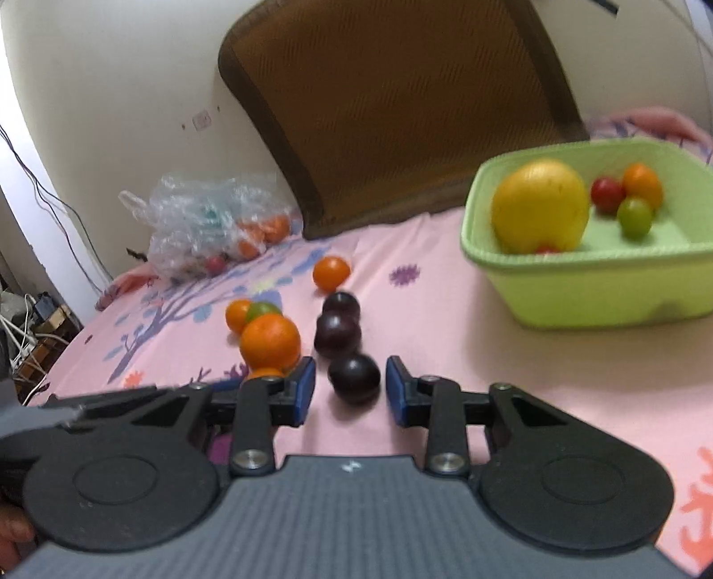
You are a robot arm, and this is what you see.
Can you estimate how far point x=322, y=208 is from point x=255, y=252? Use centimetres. 11.2cm
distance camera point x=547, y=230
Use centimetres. 16.0cm
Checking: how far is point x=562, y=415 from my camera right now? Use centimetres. 6.5cm
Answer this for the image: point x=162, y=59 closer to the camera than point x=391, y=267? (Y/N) N
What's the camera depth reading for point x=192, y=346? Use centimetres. 29.4cm
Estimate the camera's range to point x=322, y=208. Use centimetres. 45.5cm
